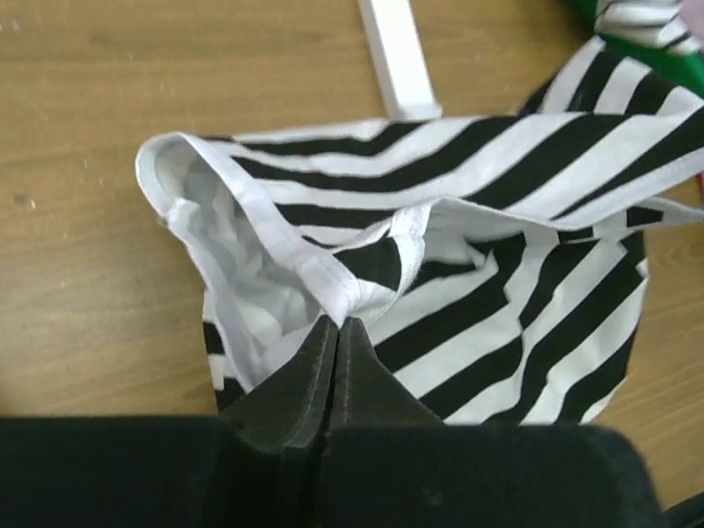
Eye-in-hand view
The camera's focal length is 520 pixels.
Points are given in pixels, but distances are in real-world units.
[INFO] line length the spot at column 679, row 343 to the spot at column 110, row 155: 45.3 centimeters
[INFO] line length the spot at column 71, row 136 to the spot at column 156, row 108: 5.0 centimeters
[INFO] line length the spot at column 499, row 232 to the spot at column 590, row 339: 11.2 centimeters
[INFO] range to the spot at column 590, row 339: 34.8 centimeters
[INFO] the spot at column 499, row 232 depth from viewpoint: 30.2 centimeters
